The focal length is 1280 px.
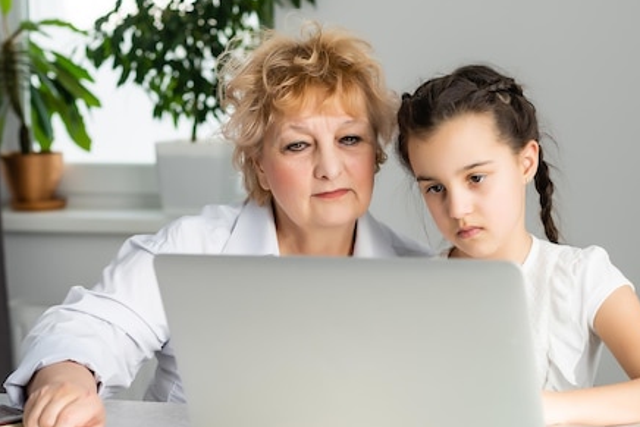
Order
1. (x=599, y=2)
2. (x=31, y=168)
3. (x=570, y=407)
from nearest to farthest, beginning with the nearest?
(x=570, y=407) < (x=599, y=2) < (x=31, y=168)

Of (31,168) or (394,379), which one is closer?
(394,379)

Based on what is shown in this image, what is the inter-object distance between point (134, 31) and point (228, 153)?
370mm

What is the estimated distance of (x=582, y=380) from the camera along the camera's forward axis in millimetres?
1794

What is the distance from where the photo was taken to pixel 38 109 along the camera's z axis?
334 cm

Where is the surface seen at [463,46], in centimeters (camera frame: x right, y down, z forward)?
(32, -37, 285)

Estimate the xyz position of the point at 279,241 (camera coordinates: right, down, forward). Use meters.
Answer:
(-0.06, 0.04, 1.99)

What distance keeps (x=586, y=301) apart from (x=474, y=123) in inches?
11.3

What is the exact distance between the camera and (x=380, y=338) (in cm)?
111

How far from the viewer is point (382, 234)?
200 cm

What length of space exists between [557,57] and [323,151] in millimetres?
1107

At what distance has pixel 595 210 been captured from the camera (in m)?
2.80

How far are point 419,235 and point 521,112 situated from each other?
3.56ft

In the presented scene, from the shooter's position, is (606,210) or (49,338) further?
(606,210)

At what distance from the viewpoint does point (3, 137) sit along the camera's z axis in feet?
11.4

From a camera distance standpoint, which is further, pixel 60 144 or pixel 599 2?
pixel 60 144

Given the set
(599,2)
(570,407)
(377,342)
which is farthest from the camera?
(599,2)

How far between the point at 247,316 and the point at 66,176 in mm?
2392

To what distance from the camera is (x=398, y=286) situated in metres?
1.08

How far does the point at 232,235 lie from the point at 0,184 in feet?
5.41

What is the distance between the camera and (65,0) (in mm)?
3437

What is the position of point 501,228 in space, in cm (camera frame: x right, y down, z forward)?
(25, 2, 176)

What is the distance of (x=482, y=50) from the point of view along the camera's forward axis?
2847 millimetres
